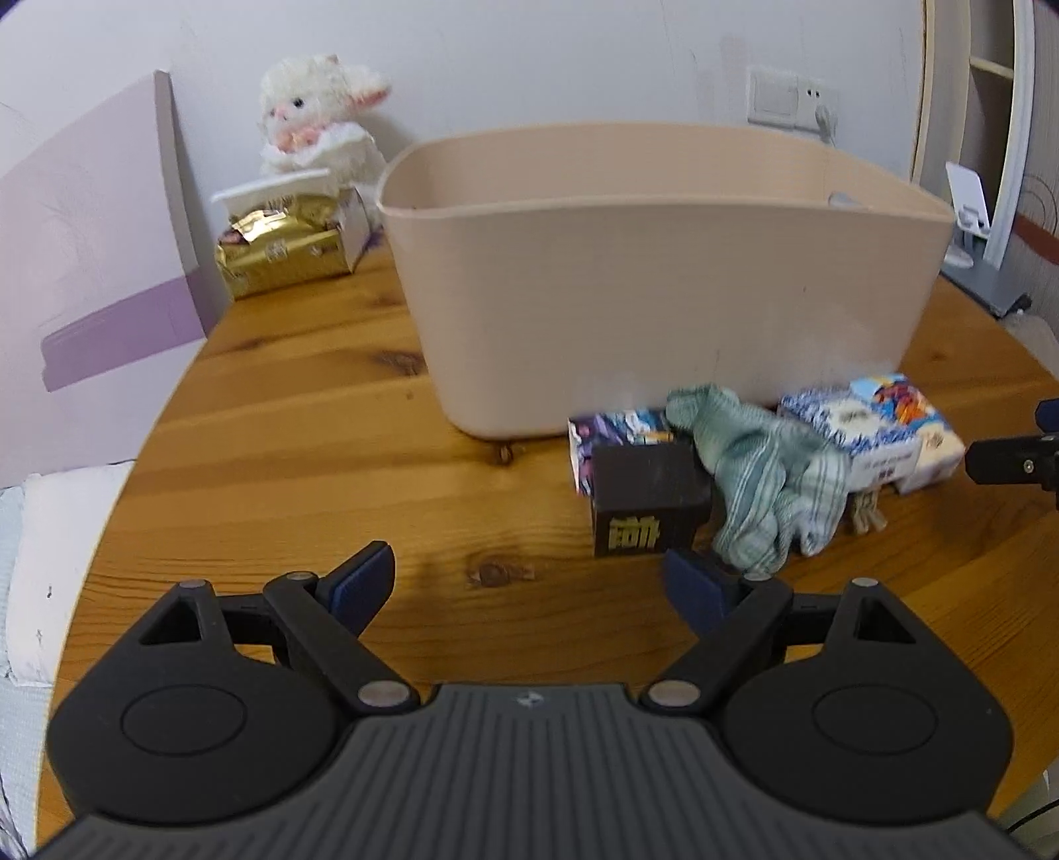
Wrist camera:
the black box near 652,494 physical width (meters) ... 0.04
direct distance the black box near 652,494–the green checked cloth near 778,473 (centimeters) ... 5
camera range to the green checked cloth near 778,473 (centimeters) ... 16
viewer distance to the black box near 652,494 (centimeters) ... 17
